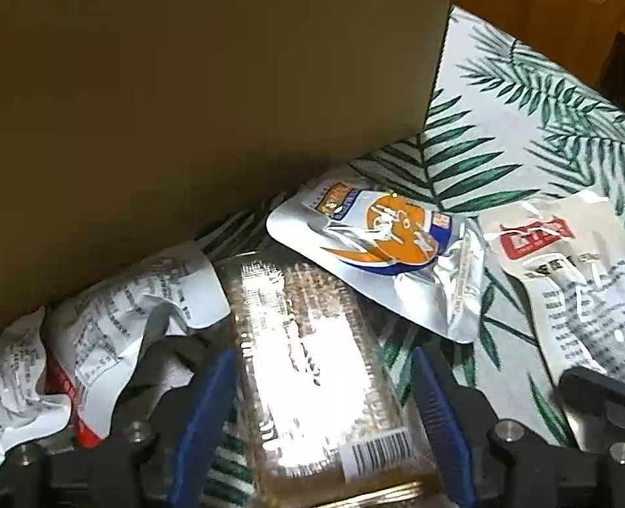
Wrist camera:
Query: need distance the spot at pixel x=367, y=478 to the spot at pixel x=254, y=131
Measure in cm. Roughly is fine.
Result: About 12 cm
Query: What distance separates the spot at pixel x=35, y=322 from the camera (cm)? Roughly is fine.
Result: About 13 cm
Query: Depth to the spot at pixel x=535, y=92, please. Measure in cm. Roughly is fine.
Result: About 23 cm
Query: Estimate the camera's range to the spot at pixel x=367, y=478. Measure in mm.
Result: About 103 mm
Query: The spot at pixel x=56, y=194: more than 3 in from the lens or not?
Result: Yes
